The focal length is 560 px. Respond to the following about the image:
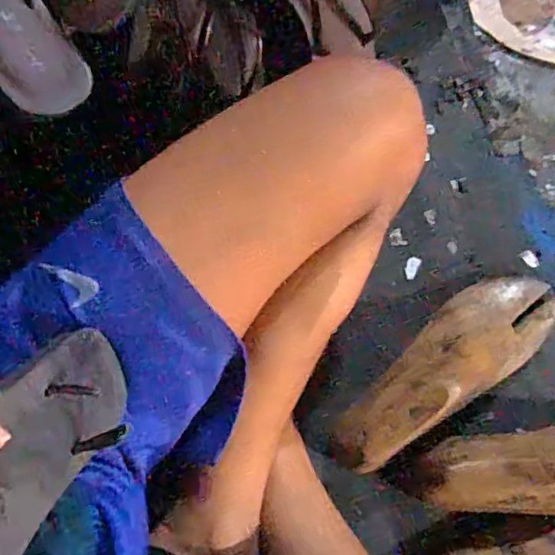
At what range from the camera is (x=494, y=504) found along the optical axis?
46.3cm

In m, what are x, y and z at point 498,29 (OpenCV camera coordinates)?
(0.245, -0.274, 0.594)

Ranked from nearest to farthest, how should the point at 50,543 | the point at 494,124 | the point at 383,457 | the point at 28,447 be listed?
1. the point at 28,447
2. the point at 50,543
3. the point at 383,457
4. the point at 494,124

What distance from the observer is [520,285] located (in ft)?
1.70

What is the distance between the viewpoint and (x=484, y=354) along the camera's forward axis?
1.523 ft

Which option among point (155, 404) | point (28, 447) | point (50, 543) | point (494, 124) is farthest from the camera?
point (494, 124)

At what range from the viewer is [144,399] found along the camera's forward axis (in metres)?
0.37

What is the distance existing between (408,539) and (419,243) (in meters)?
0.26

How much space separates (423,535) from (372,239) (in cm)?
25.8

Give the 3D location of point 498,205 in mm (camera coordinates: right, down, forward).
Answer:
(226, -73, 559)

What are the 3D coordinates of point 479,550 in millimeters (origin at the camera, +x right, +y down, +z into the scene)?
(165, 221, 464)

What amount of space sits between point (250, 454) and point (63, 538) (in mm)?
145

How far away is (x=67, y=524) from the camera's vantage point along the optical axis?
338mm

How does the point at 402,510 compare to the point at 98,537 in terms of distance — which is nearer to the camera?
the point at 98,537

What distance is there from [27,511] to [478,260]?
1.415ft

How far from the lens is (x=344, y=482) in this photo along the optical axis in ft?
1.51

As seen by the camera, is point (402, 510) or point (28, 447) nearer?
point (28, 447)

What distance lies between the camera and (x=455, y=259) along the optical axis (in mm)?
541

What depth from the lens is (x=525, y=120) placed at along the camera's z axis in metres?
0.58

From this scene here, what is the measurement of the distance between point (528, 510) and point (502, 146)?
34.7cm

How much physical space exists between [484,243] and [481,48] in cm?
22.6

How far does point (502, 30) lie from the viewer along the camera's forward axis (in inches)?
23.40

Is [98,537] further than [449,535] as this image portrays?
No
